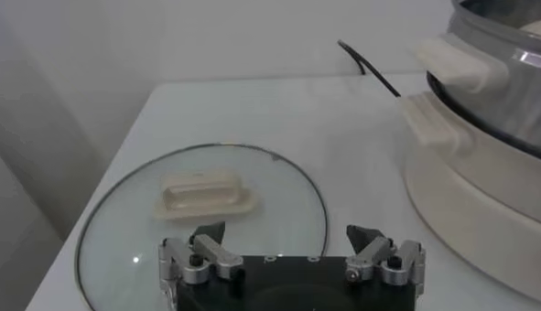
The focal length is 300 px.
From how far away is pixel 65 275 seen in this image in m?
0.300

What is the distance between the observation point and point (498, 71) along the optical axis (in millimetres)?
215

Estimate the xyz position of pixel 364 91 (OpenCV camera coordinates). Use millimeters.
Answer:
(188, -128, 599)

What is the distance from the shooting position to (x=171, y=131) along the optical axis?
1.629 feet

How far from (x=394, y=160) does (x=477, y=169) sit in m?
0.171

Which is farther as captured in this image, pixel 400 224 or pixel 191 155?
pixel 191 155

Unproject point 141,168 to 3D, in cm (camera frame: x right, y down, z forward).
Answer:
(-18.0, 1.8, 42.0)

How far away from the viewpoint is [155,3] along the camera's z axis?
54.1 centimetres

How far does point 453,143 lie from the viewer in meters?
0.258

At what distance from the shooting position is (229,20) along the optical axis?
568 millimetres

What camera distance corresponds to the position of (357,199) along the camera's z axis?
0.377 metres

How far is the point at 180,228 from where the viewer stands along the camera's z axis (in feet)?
1.112

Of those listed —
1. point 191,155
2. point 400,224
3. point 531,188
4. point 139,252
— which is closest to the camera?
point 531,188

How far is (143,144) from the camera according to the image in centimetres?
46.9

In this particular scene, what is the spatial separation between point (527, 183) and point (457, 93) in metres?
0.091

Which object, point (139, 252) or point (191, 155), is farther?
point (191, 155)

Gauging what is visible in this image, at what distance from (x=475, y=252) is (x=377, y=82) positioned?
1.377 feet

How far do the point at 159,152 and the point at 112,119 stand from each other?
302mm

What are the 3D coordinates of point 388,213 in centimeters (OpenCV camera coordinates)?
(14.1, 6.9, 35.9)

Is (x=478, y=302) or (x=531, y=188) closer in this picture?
(x=531, y=188)

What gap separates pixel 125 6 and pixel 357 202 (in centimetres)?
52.2

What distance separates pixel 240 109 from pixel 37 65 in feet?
1.380

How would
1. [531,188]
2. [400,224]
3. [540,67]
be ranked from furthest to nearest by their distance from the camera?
[400,224], [531,188], [540,67]
